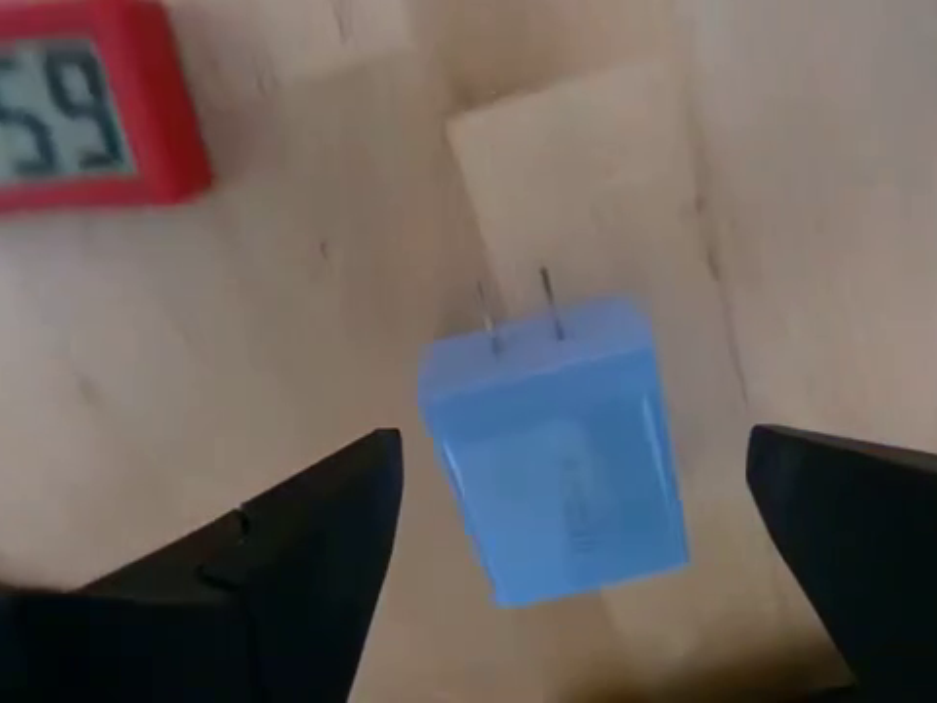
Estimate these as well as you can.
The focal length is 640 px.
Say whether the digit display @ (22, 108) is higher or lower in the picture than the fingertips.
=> In the picture, the digit display @ (22, 108) appears higher than the fingertips.
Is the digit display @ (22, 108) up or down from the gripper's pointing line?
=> You'd move up.
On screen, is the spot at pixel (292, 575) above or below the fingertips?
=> In the shot, the spot at pixel (292, 575) is below the fingertips.
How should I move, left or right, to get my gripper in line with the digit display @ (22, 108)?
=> I'd say left.
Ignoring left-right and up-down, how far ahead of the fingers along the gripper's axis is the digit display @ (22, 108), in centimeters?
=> Around 1.6 centimeters to go.
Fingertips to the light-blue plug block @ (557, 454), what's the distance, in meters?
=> 0.005 meters in a straight line.
